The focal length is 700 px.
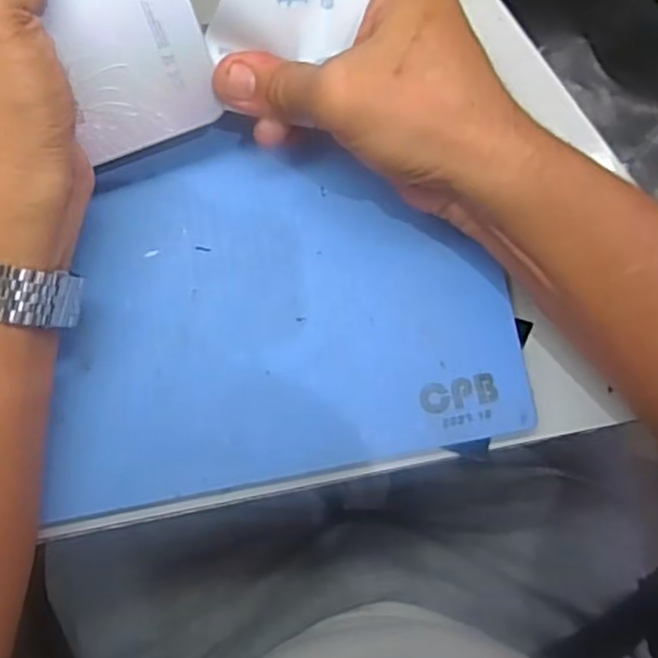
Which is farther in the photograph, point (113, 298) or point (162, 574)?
point (162, 574)

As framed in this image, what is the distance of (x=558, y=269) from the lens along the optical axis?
28.3 centimetres

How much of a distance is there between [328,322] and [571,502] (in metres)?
0.301

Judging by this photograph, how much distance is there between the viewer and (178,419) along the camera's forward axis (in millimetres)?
322

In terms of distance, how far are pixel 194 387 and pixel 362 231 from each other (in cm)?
10.8

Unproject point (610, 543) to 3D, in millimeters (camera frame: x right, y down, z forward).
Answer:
(202, 153, 536)

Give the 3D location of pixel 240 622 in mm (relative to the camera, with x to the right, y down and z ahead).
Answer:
(-59, 189, 468)

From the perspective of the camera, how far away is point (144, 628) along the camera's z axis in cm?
46.1

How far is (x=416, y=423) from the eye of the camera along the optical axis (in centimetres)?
33.3

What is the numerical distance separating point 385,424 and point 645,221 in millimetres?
139

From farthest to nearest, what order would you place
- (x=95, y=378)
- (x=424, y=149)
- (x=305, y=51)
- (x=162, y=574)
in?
(x=162, y=574), (x=95, y=378), (x=305, y=51), (x=424, y=149)

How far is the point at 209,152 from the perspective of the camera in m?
0.330

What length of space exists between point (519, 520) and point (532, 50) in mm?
328

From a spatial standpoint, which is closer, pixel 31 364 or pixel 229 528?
pixel 31 364

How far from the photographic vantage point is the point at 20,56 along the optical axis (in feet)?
0.707

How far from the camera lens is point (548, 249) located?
0.915 feet

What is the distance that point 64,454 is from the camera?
1.018 feet

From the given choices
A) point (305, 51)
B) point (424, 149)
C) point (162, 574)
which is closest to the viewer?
point (424, 149)

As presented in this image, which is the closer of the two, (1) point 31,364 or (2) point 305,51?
(1) point 31,364

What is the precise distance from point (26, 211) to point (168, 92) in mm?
81

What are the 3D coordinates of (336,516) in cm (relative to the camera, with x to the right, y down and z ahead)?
(0.4, 13.9, 54.0)

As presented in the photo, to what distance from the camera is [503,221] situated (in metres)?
0.281

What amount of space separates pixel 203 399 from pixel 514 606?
0.914 ft
